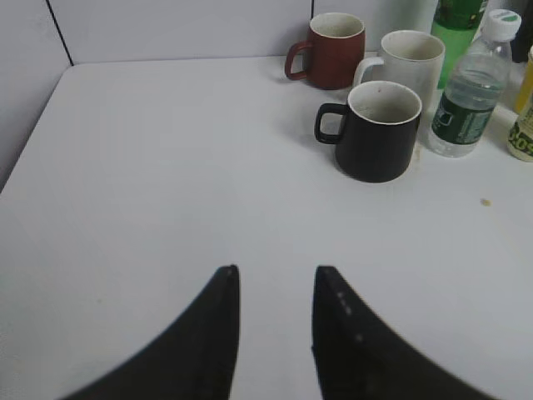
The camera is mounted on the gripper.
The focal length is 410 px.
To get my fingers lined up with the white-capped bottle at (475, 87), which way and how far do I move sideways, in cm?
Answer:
right 22.1 centimeters
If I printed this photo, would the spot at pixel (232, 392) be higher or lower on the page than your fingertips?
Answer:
lower
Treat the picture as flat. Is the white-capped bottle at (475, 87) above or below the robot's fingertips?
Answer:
above
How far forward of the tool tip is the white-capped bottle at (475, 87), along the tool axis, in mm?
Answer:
355 millimeters
